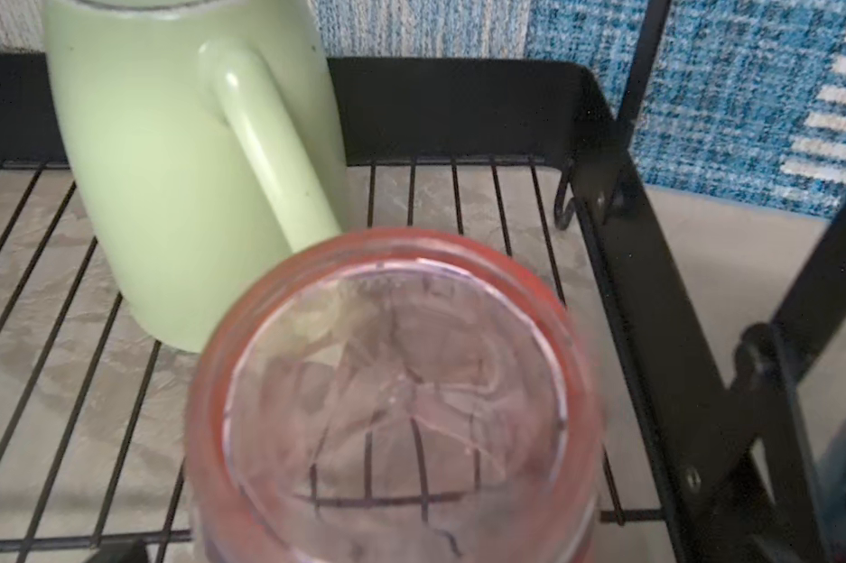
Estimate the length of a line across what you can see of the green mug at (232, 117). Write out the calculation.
True span ≈ 7.1 cm
Edges: (69, 161), (332, 91)
Apparent span = sqrt((332 - 69)^2 + (161 - 91)^2) = 272 px
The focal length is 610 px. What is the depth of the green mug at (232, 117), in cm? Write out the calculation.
Depth = focal length * true span / apparent span = 610 * 7.1 / 272 = 15.9 cm
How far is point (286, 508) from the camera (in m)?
0.084
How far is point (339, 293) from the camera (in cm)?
10.7
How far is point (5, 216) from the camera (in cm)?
25.9
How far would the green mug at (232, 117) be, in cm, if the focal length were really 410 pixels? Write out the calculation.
Depth = focal length * true span / apparent span = 410 * 7.1 / 272 = 10.7 cm
